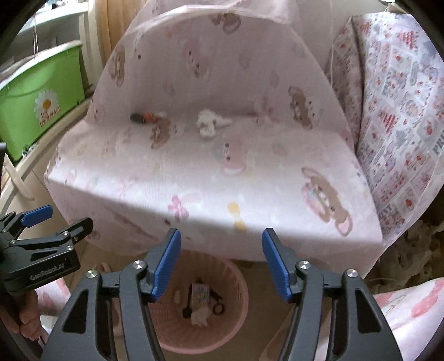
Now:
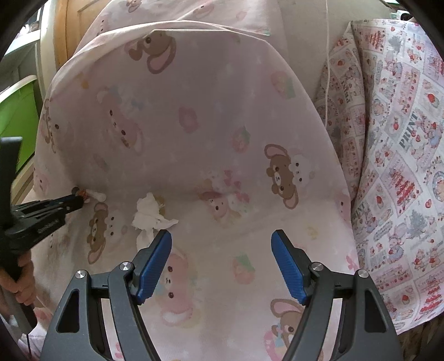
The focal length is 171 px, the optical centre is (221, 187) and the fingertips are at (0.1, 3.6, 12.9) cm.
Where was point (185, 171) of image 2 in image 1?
[237, 95]
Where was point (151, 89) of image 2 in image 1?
[223, 42]
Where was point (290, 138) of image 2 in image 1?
[305, 84]
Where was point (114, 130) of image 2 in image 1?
[190, 64]
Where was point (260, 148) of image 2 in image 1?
[285, 87]
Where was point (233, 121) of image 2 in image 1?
[270, 67]
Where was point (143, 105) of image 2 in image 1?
[216, 50]
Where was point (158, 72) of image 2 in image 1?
[229, 33]
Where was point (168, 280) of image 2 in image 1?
[225, 151]
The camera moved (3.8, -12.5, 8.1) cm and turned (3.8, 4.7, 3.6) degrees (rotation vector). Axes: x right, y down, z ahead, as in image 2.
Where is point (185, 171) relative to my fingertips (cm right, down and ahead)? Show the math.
Same point in image 1: (237, 95)
Lens distortion: too large to triangulate
Estimated depth ≈ 19.8 cm
Right of the camera = (x − centre x) × depth / focal length = (185 − 221) × 19.8 / 171 = -4.2 cm
Down from the camera = (y − centre y) × depth / focal length = (171 − 187) × 19.8 / 171 = -1.9 cm
Offset = (right, down, depth) − fingertips = (-4.2, -1.9, 19.8) − (0.1, 3.6, 12.9) = (-4.3, -5.5, 6.9) cm
Between the fingers? no
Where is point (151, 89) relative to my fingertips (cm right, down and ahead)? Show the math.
Same point in image 1: (223, 42)
Lens distortion: too large to triangulate
Estimated depth ≈ 13.2 cm
Right of the camera ≈ -6.6 cm
Down from the camera ≈ -9.2 cm
Offset = (right, down, depth) − fingertips = (-6.6, -9.2, 13.2) − (0.1, 3.6, 12.9) = (-6.7, -12.8, 0.3) cm
Between the fingers? no
